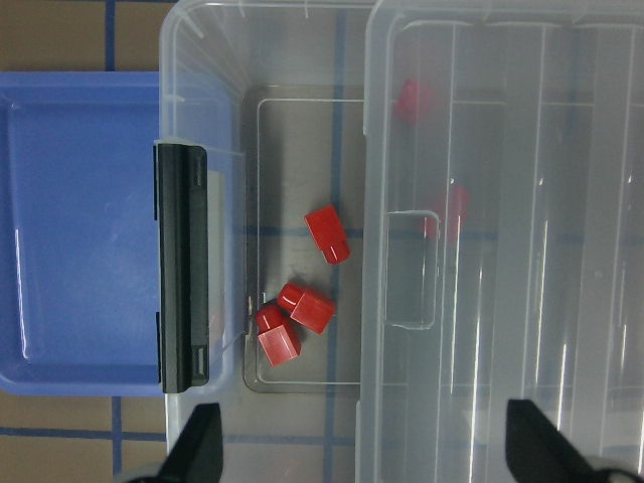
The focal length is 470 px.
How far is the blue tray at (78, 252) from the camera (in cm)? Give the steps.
Actual size ~ 32.6 cm
Edge pixels: (80, 72), (80, 393)
Apparent size = 393 - 72 = 321 px
Depth = focal length * actual size / apparent size = 470 * 32.6 / 321 = 47.7 cm
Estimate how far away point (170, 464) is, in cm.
11.2
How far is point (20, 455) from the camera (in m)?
0.521
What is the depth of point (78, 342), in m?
0.505
